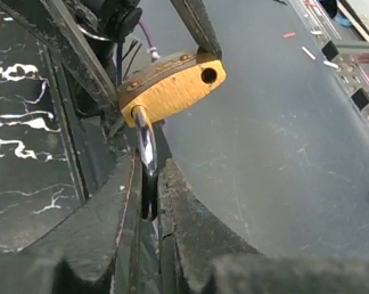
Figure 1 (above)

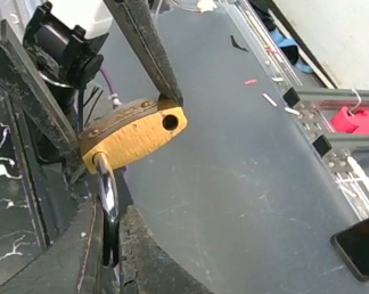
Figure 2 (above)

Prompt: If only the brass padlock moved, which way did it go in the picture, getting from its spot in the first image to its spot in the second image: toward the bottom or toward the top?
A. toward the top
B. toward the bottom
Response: B

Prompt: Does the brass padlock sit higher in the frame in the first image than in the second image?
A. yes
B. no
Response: A

